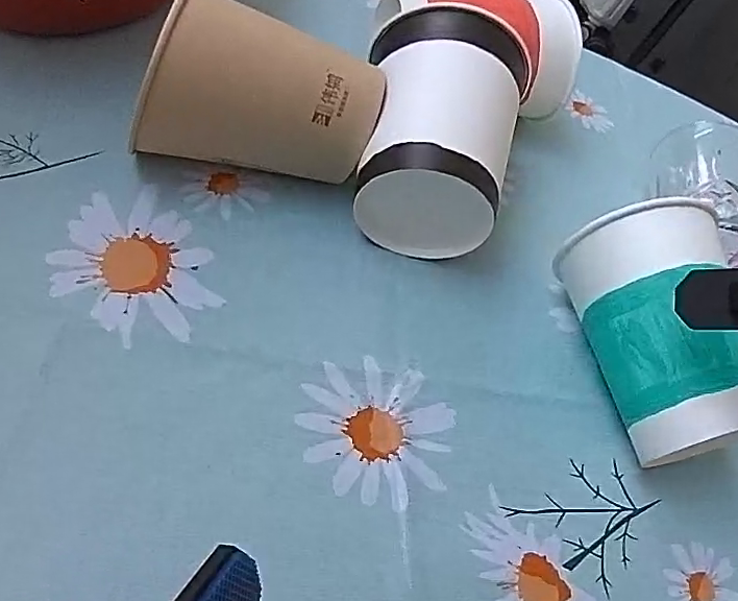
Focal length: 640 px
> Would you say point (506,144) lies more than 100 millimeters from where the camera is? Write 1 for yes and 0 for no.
1
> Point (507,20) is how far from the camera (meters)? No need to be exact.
The depth is 0.29 meters.
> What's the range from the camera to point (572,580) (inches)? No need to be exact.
8 inches.
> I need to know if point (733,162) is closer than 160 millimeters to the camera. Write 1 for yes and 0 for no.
0
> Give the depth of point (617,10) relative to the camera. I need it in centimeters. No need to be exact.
About 130 centimeters from the camera.
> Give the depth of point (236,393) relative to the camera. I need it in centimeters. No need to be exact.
Its depth is about 21 centimeters.
